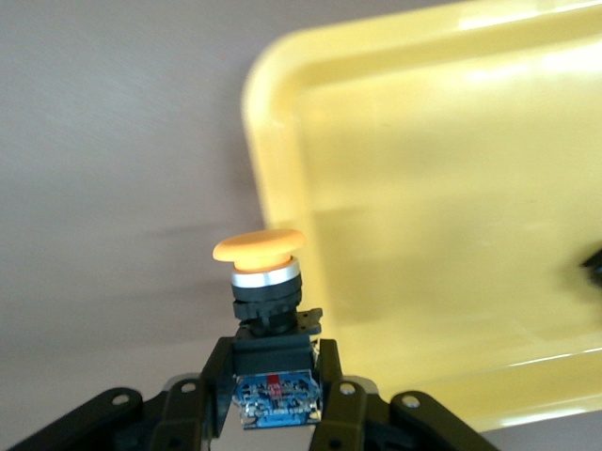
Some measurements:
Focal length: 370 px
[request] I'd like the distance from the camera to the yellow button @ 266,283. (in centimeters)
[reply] about 14.3cm
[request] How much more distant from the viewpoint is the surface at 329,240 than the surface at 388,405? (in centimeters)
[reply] about 12.1cm
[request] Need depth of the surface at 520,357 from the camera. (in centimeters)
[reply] about 26.8cm
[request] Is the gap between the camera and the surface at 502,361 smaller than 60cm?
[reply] yes
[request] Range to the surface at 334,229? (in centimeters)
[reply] about 23.4cm
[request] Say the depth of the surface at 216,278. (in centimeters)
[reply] about 23.9cm
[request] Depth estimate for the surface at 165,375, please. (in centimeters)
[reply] about 25.8cm
